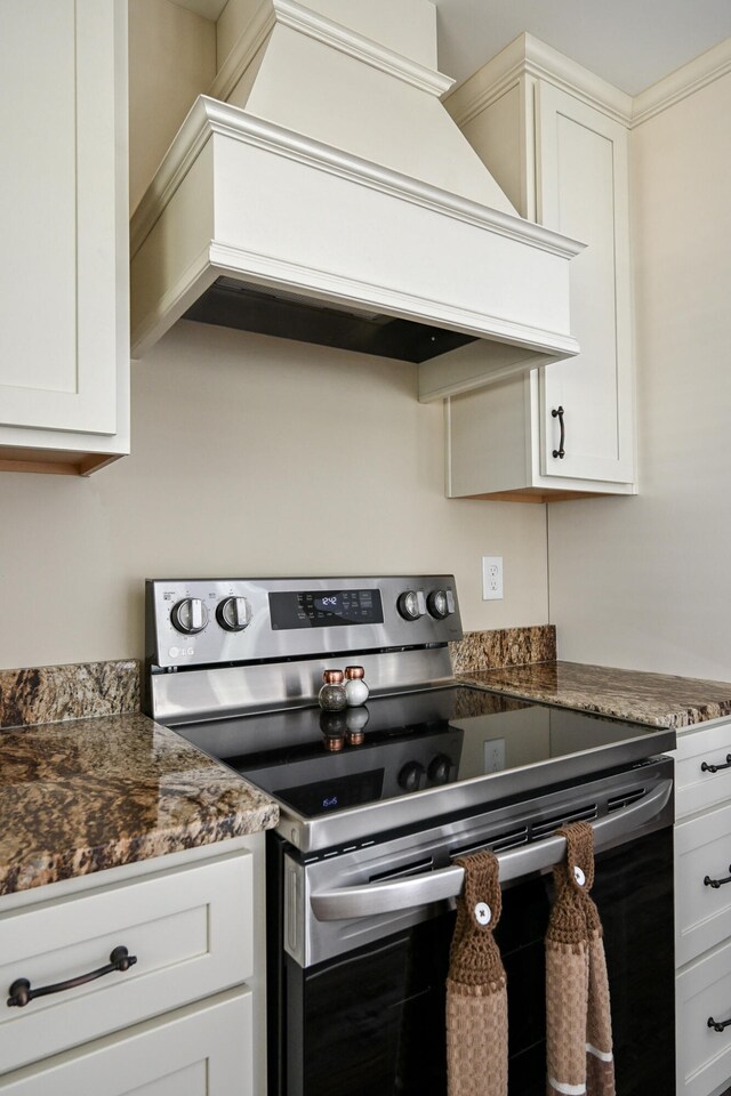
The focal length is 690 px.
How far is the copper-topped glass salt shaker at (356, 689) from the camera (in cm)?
150.6
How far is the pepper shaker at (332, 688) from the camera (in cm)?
146.8
